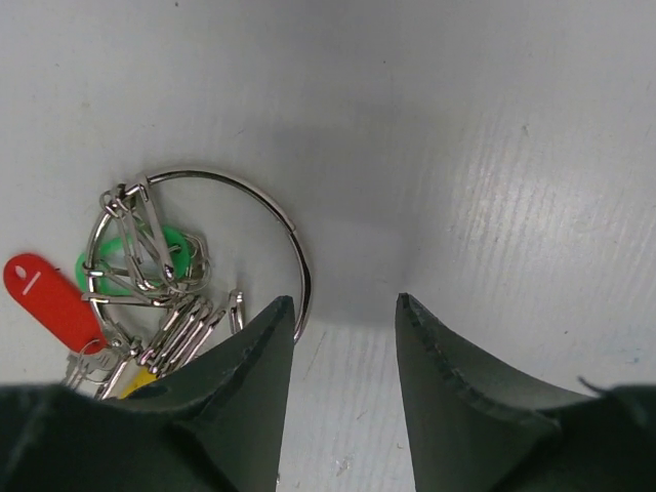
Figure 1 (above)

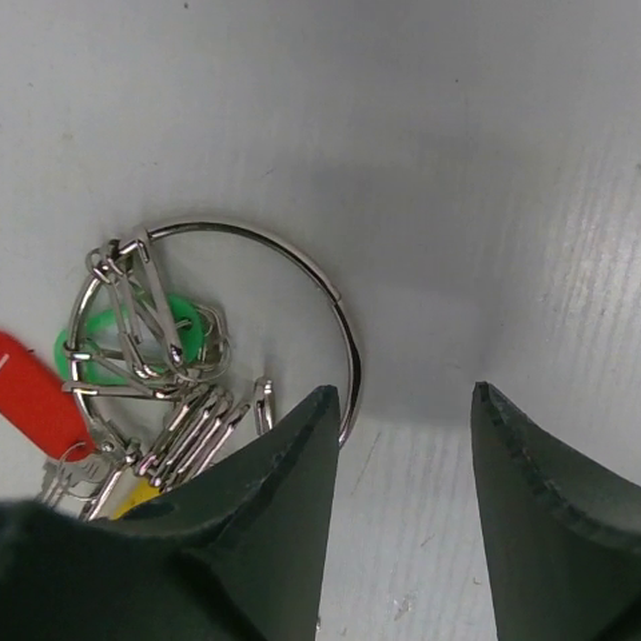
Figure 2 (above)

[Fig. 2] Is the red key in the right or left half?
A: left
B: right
A
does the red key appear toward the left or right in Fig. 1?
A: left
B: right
A
